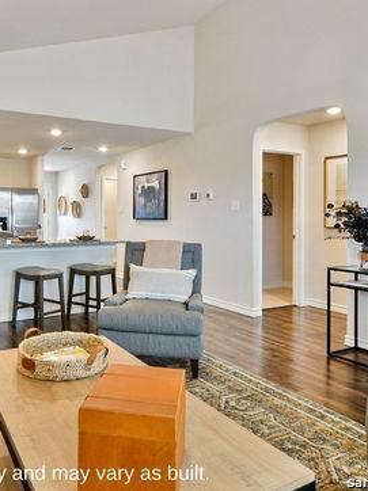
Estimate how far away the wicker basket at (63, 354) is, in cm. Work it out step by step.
Edges: (17, 352), (107, 359)
True size ≈ 39.3 cm
Size in the image = sqrt((107 - 17)^2 + (359 - 352)^2) = 90 px
Focal length ≈ 420 px
Distance from the camera = focal length * true size / size in the image = 420 * 39.3 / 90 = 183.4 cm
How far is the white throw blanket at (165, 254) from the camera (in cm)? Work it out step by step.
Edges: (143, 254), (182, 254)
True size ≈ 31.6 cm
Size in the image = 182 - 143 = 39 px
Distance from the camera = focal length * true size / size in the image = 420 * 31.6 / 39 = 340.3 cm
